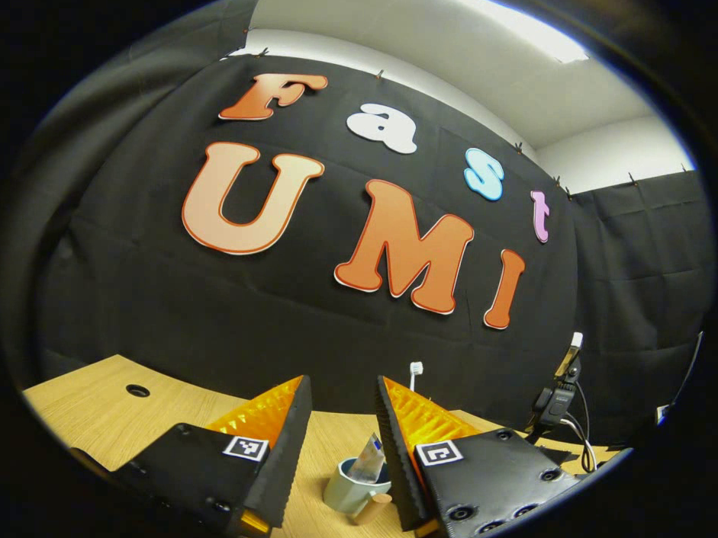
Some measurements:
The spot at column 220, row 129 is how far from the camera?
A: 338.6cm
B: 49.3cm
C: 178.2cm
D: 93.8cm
B
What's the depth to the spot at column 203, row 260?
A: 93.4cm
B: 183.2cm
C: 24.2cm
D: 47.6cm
D
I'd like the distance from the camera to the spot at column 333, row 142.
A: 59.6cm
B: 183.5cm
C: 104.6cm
A
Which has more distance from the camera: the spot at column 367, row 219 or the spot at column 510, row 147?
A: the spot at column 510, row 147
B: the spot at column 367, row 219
A
